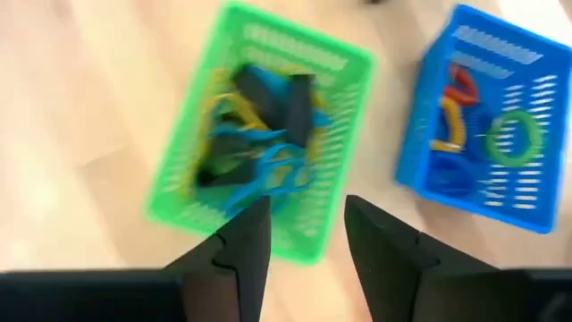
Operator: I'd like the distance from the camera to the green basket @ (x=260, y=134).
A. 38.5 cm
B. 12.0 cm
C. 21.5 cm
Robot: C
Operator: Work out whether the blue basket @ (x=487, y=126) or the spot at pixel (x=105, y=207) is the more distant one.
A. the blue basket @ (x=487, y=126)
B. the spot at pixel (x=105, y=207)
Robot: A
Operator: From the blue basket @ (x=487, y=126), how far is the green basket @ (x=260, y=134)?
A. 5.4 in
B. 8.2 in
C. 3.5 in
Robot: B
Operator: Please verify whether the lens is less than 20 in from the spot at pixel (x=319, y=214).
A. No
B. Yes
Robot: B
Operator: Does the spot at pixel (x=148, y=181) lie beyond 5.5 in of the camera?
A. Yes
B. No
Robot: A
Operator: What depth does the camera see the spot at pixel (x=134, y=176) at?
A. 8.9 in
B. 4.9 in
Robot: A
